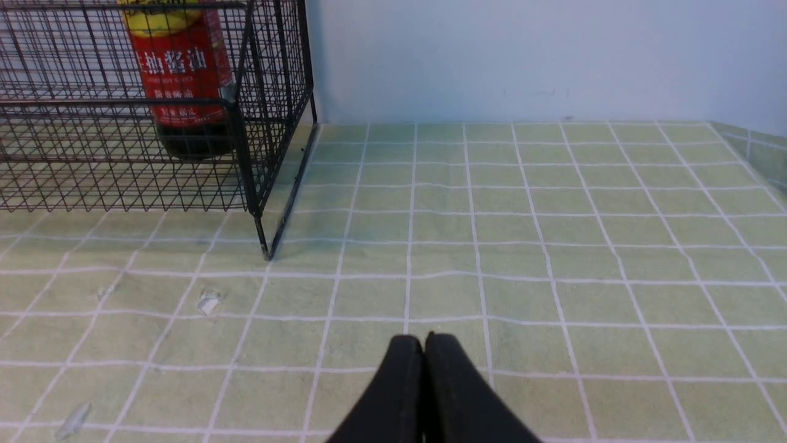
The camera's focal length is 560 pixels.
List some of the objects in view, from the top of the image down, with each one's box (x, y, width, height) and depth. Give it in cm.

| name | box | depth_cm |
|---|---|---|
| black wire basket | [0, 0, 317, 259] | 32.9 |
| soy sauce bottle | [119, 0, 116, 161] | 38.2 |

